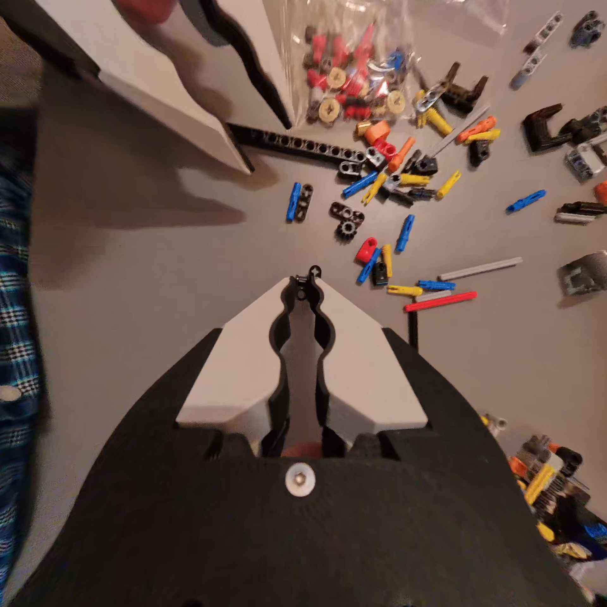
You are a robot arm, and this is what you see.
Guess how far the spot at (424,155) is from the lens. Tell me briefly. Approximately 17.0 cm.
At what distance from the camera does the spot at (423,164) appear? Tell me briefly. Around 16.4 cm.
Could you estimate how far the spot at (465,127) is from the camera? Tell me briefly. Maybe 16.7 cm.
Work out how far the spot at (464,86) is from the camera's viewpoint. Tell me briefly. Roughly 17.1 cm.
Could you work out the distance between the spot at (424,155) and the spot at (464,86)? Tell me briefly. I get 5.4 cm.
